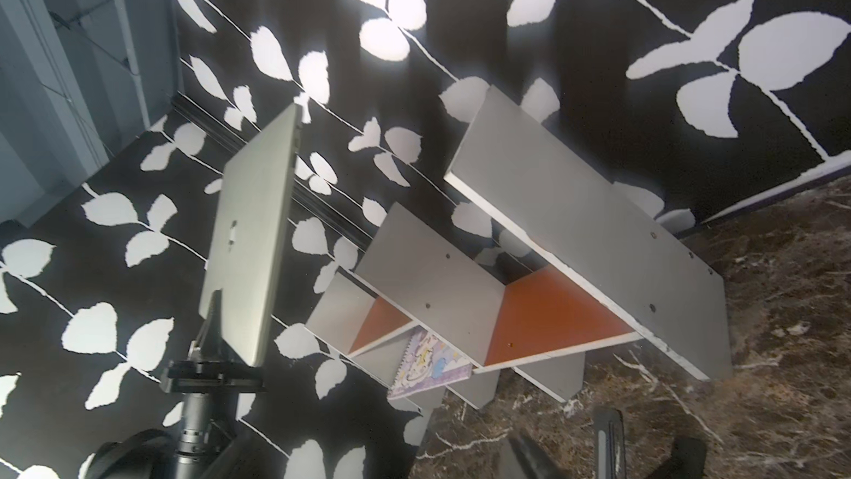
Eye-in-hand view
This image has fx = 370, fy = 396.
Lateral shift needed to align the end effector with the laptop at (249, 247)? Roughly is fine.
Left: 12 cm.

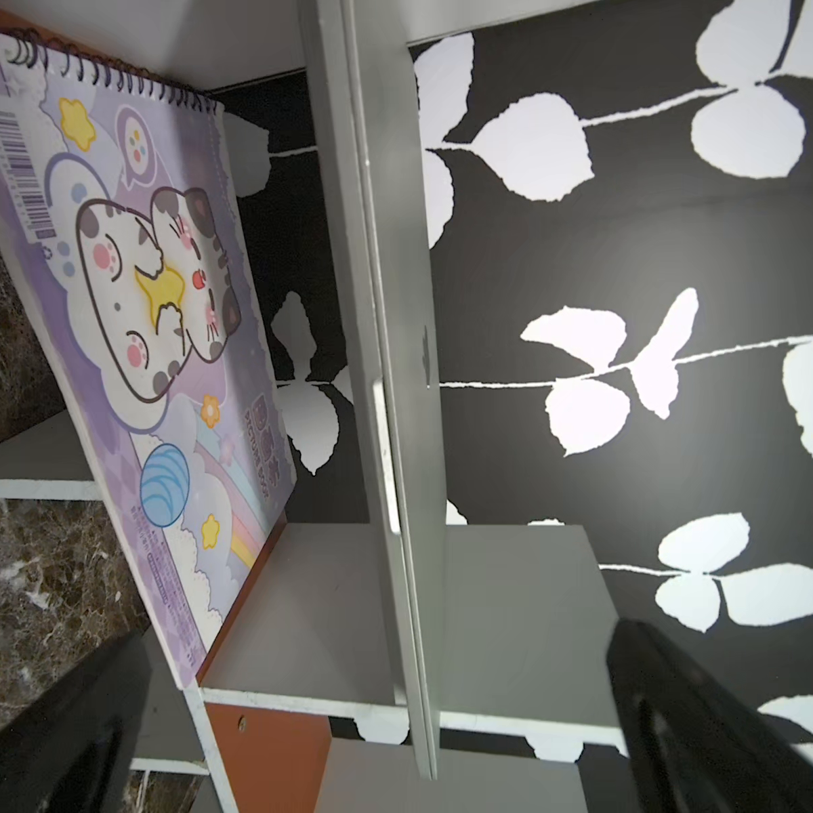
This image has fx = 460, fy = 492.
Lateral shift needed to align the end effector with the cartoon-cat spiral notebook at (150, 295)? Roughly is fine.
Left: 11 cm.

